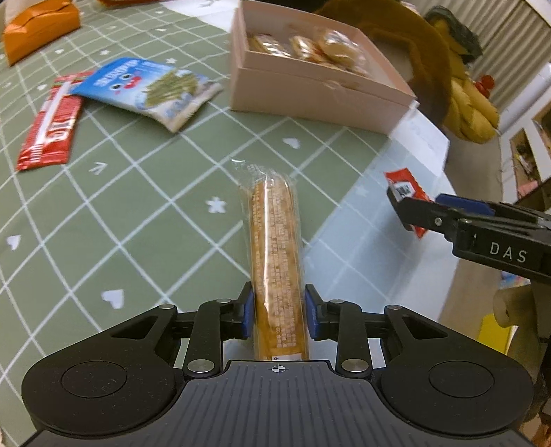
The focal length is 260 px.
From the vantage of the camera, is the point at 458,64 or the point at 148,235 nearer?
the point at 148,235

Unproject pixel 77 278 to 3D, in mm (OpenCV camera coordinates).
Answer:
(-133, 37, 135)

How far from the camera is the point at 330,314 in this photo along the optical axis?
0.102 m

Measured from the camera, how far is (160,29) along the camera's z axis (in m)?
0.291

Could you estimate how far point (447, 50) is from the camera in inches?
18.59

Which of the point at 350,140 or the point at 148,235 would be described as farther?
the point at 350,140

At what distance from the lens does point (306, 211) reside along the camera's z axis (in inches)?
8.22

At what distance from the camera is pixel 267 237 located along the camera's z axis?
0.474 feet

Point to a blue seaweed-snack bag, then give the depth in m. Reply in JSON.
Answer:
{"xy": [147, 91], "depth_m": 0.198}

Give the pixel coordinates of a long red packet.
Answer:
(50, 132)

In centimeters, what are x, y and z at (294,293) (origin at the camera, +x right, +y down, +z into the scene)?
(1.0, 3.7, 13.3)

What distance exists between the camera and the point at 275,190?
15.6cm

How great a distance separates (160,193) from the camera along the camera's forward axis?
7.10 inches

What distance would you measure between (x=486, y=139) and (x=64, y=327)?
226.6cm

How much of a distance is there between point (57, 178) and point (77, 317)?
4.58 inches

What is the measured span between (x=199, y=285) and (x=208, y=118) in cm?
15.3

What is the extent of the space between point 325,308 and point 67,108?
28.2cm

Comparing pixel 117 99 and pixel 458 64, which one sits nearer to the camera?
pixel 117 99

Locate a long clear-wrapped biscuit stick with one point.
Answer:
(275, 254)

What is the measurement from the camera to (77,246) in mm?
144
